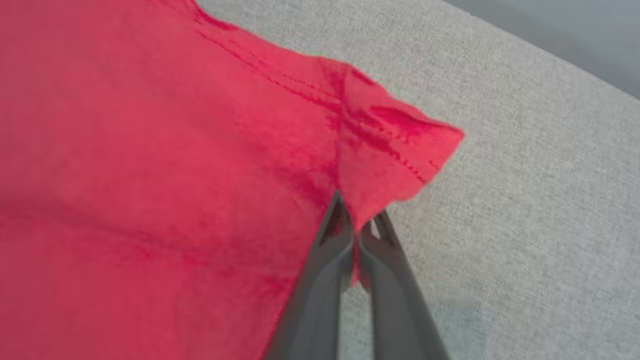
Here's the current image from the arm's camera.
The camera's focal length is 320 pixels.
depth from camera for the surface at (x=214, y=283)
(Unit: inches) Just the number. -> 6.1
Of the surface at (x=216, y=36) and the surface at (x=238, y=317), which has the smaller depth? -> surface at (x=238, y=317)
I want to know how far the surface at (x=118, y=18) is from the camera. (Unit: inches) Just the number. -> 6.8
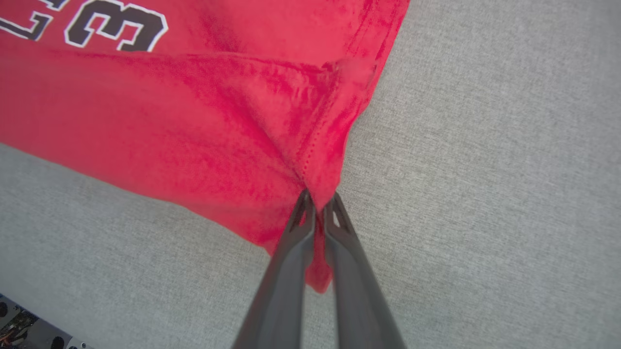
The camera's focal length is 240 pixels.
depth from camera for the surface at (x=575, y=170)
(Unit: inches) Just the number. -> 5.6
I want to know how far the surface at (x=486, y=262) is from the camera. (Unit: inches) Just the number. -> 5.5
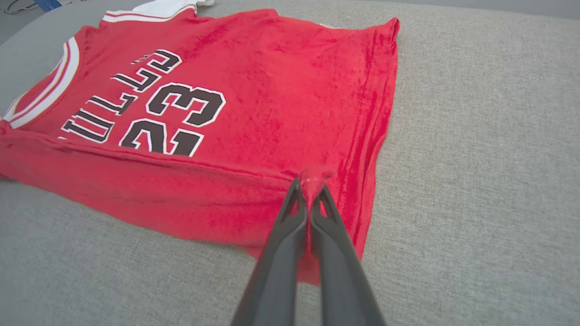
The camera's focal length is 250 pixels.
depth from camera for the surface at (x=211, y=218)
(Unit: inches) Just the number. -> 6.7
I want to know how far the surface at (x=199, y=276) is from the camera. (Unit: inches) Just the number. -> 6.8
